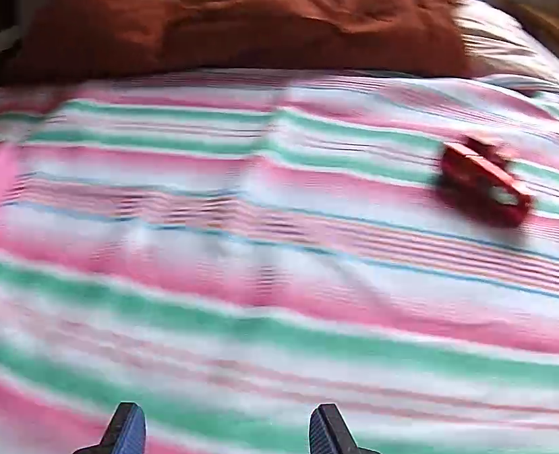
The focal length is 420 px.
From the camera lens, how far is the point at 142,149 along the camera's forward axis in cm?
27.4

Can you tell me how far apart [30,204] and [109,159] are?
62 millimetres

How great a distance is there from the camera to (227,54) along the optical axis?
1.197ft

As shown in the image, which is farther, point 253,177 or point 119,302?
point 253,177

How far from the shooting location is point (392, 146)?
11.14 inches

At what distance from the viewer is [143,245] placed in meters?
0.205

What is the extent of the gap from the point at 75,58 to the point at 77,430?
366 millimetres

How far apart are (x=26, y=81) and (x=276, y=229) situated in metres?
0.383

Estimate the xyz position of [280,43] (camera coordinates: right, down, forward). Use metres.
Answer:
(0.006, -0.172, 0.361)

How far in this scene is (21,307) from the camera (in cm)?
17.1

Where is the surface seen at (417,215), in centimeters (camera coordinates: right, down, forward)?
(8.0, -0.9, 23.2)

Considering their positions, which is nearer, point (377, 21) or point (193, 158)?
point (193, 158)

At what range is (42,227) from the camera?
0.213 metres

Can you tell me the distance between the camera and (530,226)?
234 millimetres

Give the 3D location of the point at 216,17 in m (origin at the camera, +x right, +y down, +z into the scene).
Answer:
(-0.052, -0.200, 0.354)

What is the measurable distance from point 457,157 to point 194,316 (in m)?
0.188

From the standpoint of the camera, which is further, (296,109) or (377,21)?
(377,21)

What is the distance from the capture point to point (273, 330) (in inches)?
6.73

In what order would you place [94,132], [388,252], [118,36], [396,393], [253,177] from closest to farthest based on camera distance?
[396,393] < [388,252] < [253,177] < [94,132] < [118,36]

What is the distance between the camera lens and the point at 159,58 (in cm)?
36.0

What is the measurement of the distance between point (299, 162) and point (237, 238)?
78 mm

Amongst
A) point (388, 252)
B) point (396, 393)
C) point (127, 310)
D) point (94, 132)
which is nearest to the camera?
point (396, 393)

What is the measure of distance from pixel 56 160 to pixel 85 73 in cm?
15.8
